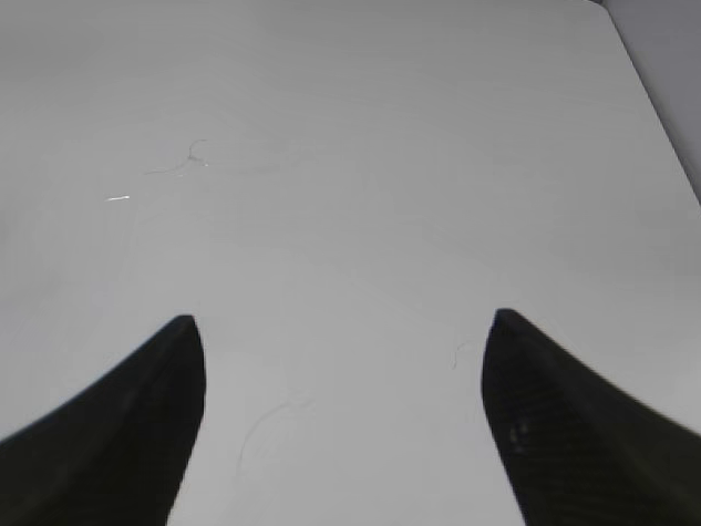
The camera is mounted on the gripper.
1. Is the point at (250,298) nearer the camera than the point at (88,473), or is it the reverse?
The point at (88,473).
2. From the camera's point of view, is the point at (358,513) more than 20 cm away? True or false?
True.
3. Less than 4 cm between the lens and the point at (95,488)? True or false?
False.
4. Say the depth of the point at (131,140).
45.6 cm.
